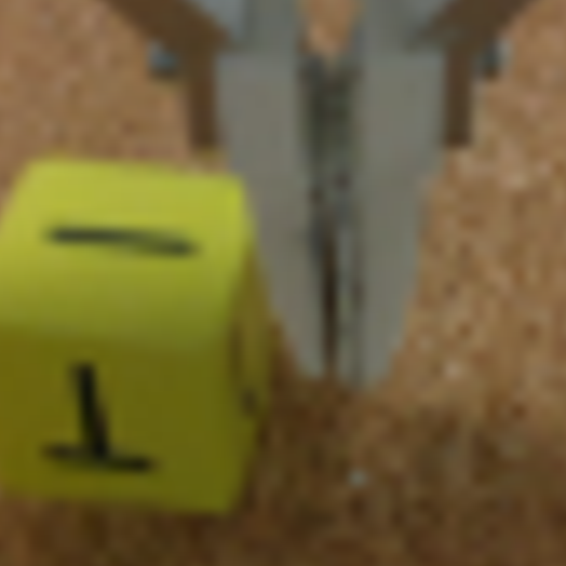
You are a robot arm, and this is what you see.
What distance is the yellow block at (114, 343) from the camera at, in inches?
It's about 6.9in away.
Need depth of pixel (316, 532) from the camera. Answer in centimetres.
Roughly 19.5cm.
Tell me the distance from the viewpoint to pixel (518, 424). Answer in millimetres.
Roughly 208mm from the viewpoint.
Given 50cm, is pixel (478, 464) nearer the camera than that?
yes
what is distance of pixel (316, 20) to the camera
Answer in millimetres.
It's roughly 293mm from the lens.
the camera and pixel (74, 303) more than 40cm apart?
no
